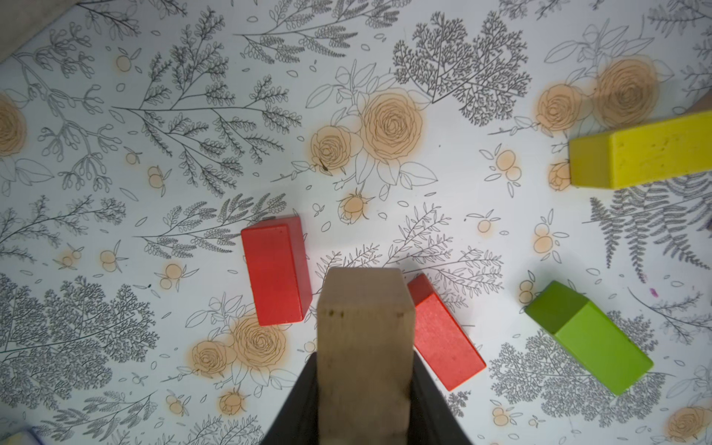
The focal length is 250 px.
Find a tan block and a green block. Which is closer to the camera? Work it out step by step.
Tan block: at (376, 371), depth ≈ 7.3 cm
Green block: at (572, 319), depth ≈ 15.0 cm
Compare the depths: 7.3 < 15.0
Closer to the camera: tan block
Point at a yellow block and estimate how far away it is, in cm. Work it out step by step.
Location: (639, 158)
Endpoints: (637, 126), (649, 182)
Size in the image = √((649 − 637)² + (182 − 126)²) = 57 px
Physical size ≈ 2.9 cm
Distance from the camera = focal length × physical size / size in the image = 250 × 2.9 / 57 = 12.7 cm
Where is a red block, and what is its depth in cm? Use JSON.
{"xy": [443, 345], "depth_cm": 15.5}
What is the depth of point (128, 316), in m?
0.19
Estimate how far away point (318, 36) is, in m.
0.15
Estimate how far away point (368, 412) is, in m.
0.07
